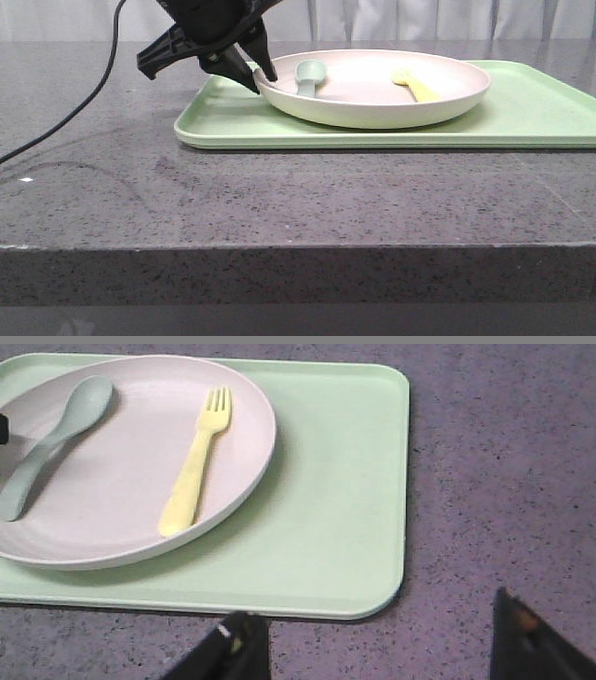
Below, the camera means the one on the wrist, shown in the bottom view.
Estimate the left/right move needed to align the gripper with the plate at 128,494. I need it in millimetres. left by 175 mm
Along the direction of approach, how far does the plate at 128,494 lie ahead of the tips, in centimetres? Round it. 28 cm
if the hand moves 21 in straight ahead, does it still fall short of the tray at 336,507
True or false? false
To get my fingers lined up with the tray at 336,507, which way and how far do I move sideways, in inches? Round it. left by 1 in
